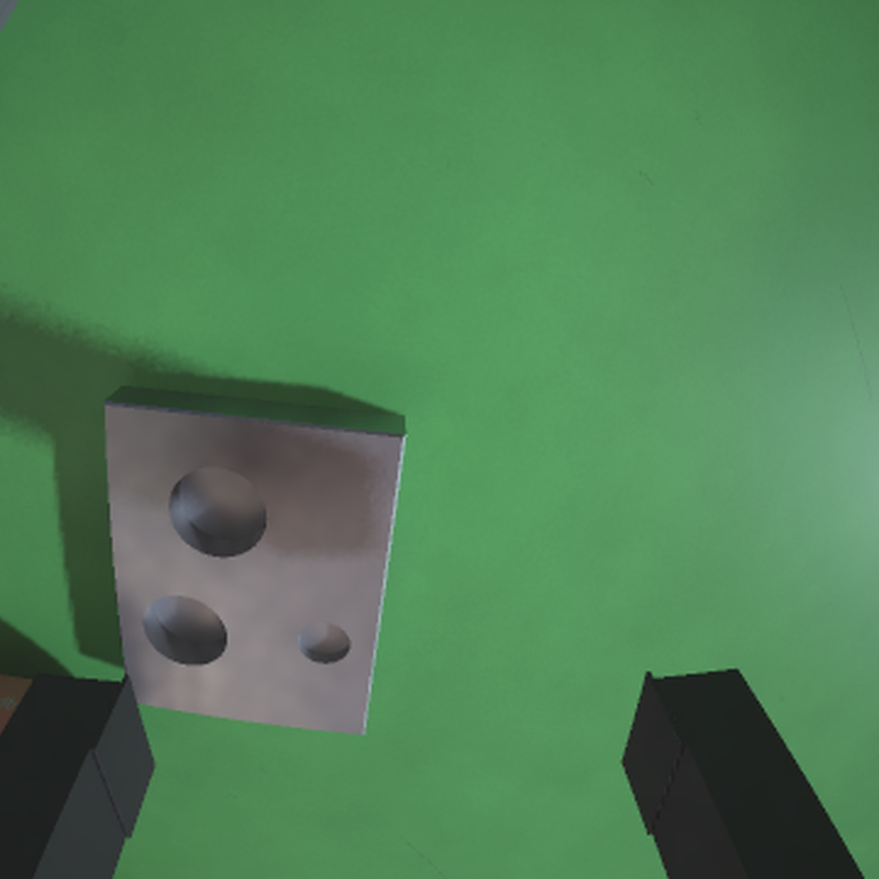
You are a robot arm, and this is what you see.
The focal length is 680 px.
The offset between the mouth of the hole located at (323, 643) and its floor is 0.3 centimeters.
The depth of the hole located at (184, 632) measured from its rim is 0.8 centimeters.
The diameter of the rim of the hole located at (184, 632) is 1.8 centimeters.
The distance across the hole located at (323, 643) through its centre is 1.0 centimeters.
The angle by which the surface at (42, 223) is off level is 0°.
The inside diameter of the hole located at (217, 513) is 1.8 centimeters.
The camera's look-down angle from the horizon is 68°.
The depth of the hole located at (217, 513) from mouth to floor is 0.7 centimeters.
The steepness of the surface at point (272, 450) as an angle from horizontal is 0°.
